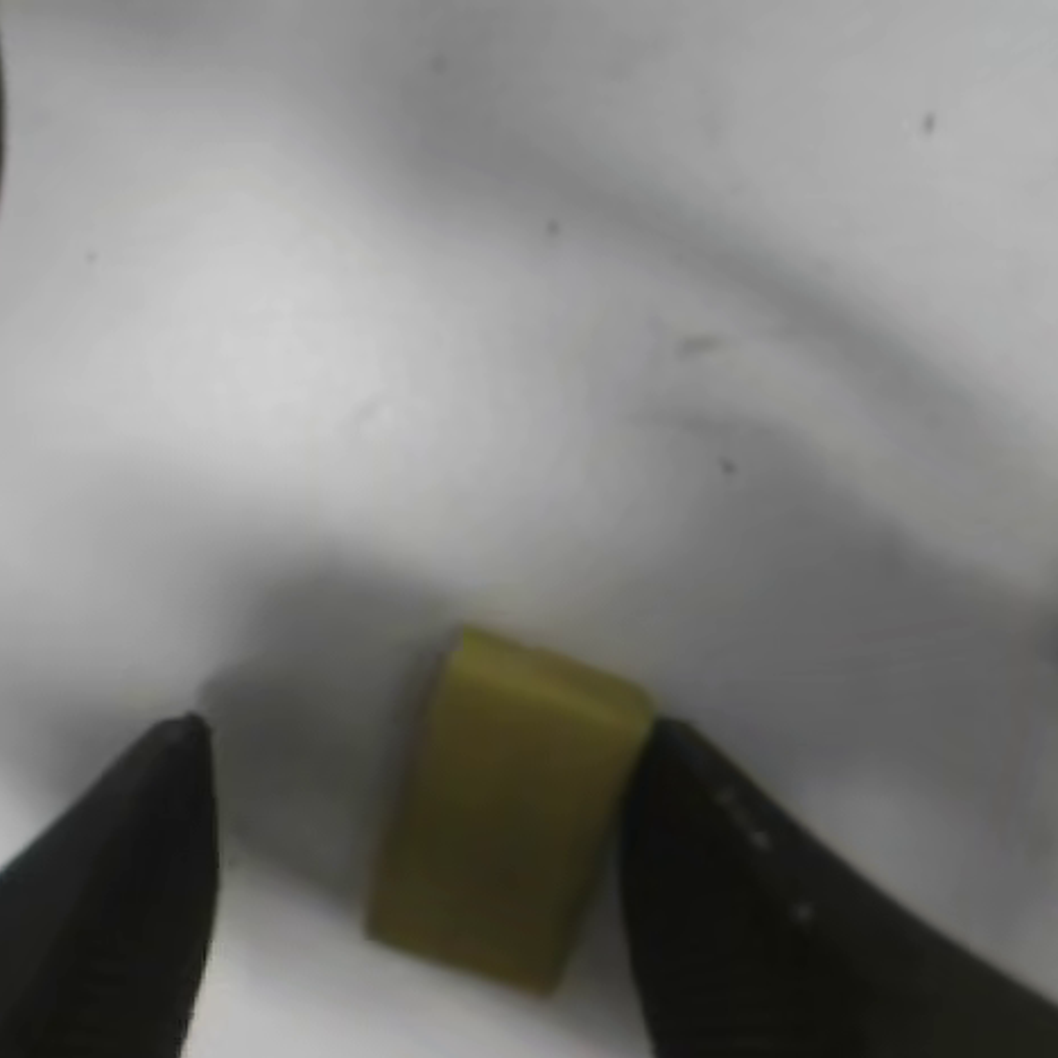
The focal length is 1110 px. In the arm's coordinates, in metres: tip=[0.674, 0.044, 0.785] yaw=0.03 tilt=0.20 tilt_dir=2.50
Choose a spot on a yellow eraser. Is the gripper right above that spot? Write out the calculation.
Yellow eraser: at (505, 826)
Where the gripper would land: (417, 827)
Offset right in the picture ~ 0.009 m
Offset up in the picture ~ 0.002 m
Picture right, in the arm's axes = (cos(yaw), sin(yaw)) = (cos(0.03), sin(0.03)) = (1.000, 0.030)
Picture up, in the arm's axes = (-sin(yaw), cos(yaw)) = (-0.030, 1.000)
Move = offset right * picture right + offset up * picture up = 0.009 * (1.000, 0.030) + 0.002 * (-0.030, 1.000) = (0.009, 0.002) m
New position = tip + move = (0.674, 0.044) + (0.009, 0.002) = (0.683, 0.046) m
Length of the move = sqrt(0.009**2 + 0.002**2) = 0.009 m
Lined up (within 0.02 m)? 0.009 < 0.02, so yes
